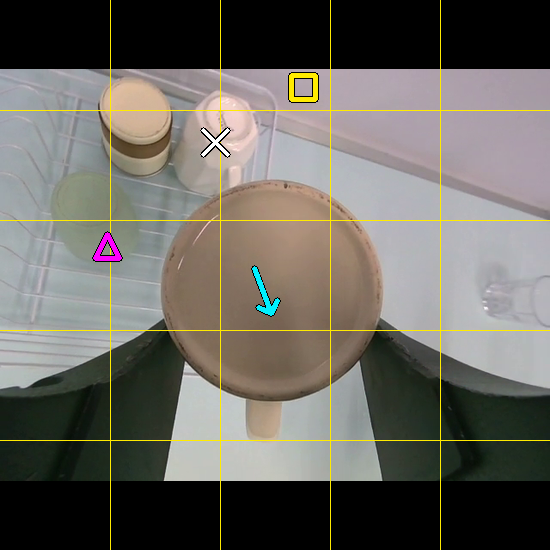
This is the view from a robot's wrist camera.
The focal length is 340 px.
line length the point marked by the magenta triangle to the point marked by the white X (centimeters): 14
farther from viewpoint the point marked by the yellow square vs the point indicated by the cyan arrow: point marked by the yellow square
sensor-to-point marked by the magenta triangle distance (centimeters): 32
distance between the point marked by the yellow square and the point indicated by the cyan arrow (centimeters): 40
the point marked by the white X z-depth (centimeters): 32
